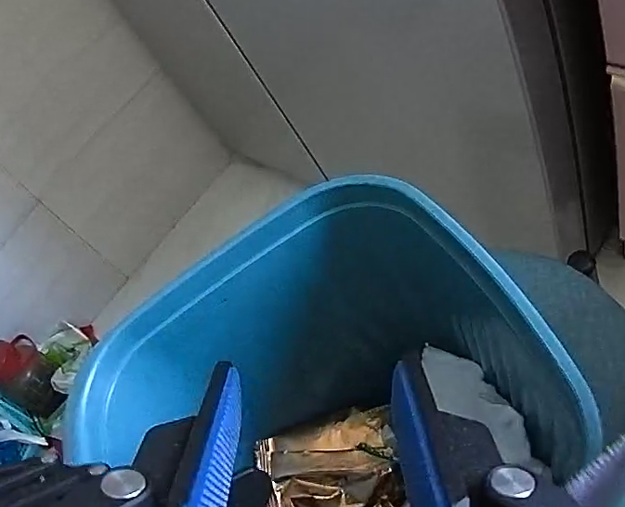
### what is distance of the spot at (149, 230) to the camera
Answer in centimeters. A rough figure will do. Return JSON.
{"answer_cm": 140}

### distance the spot at (4, 330) and the spot at (560, 284)
Answer in centimeters. A rough figure will do. Return JSON.
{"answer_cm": 126}

### How far is the spot at (566, 8) located from the spot at (205, 157) in centimeters? A rough figure will do. Return JSON.
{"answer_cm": 106}

### Give me the range from the camera to the spot at (431, 11). Answer in centimeters. A rough figure will do. Return JSON.
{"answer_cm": 52}

### Where along the depth axis is the spot at (377, 404), counting from the camera in centimeters? A rough figure will do. Return JSON.
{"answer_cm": 36}

### If you measured from the camera, would the spot at (566, 8) or the spot at (205, 157) be closer? Return JSON.
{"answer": "spot at (566, 8)"}

### Quick one: the spot at (560, 284) nearer the lens than the spot at (4, 330)? Return JSON.
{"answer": true}

